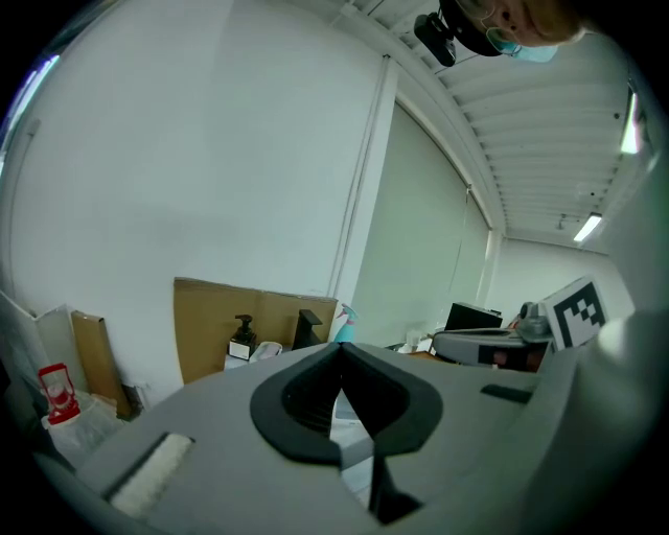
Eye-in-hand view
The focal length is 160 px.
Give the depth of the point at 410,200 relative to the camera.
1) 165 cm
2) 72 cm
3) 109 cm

3

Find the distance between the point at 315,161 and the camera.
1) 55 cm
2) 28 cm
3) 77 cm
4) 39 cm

1

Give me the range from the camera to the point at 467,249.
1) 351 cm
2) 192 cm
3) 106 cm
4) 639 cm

2

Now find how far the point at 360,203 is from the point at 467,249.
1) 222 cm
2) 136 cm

1

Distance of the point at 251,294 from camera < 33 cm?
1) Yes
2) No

2

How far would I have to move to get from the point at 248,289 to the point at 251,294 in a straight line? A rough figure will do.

2 cm.

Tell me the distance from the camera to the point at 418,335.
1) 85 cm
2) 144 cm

2

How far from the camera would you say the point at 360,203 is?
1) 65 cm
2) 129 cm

1

